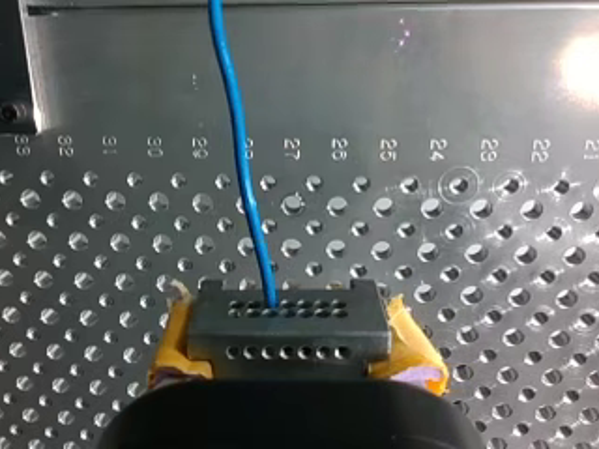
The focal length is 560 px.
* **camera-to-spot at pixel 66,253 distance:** 26 cm
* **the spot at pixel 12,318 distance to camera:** 28 cm
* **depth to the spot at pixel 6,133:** 24 cm
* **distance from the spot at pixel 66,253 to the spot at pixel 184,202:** 6 cm
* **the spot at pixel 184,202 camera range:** 25 cm
